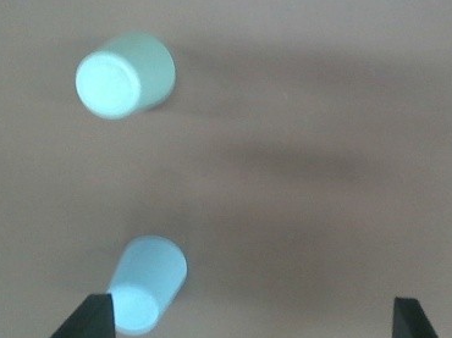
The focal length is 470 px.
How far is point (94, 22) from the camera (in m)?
0.464
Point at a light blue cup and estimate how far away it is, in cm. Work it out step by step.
Pixel: (125, 78)
Opposite edges: (108, 43), (142, 110)
Span in the image = √((142 - 108)² + (110 - 43)²) = 75 px
Physical span ≈ 6.5 cm
Depth = focal length × physical span / span in the image = 470 × 6.5 / 75 = 40.7 cm
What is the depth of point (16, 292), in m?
0.561
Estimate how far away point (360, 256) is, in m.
0.535
